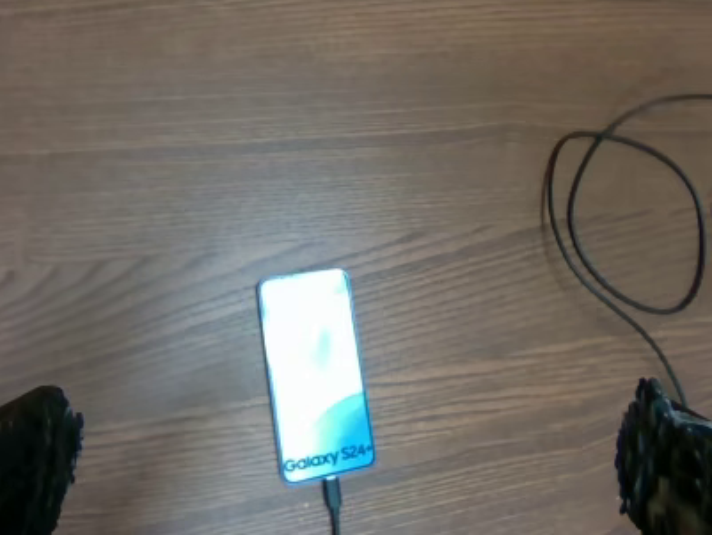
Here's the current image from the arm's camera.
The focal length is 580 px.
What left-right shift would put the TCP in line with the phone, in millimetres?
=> Just about 27 millimeters to the left.
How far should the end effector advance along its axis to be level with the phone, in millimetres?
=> Roughly 270 millimeters.
